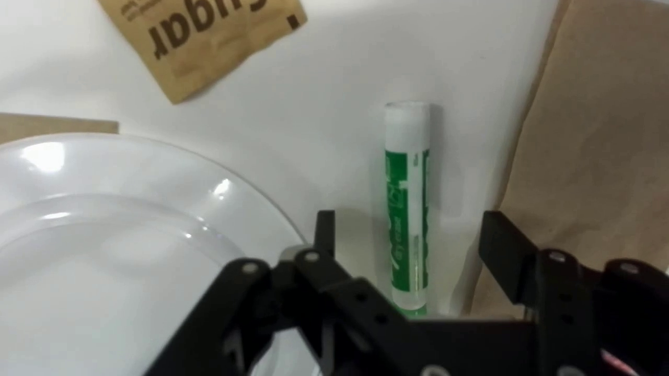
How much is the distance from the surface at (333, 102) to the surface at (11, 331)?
6.8 inches.
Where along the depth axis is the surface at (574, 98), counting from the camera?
6.6 inches.
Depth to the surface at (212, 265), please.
6.8 inches.
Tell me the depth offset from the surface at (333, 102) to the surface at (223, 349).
-2.9 inches.
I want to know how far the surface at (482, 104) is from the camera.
6.6 inches.
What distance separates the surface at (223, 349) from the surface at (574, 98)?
6.7 inches.
